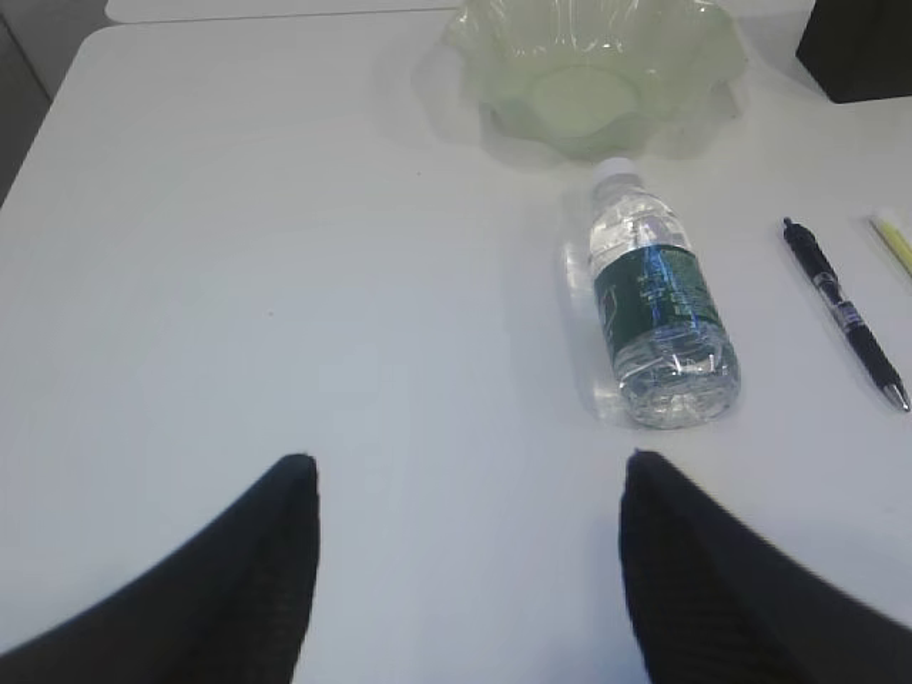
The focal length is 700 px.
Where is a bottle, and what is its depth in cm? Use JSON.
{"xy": [670, 348], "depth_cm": 34.5}
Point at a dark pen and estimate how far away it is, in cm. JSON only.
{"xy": [800, 238], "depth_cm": 45.2}
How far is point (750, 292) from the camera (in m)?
0.435
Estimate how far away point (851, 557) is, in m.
0.333
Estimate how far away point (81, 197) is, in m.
0.506
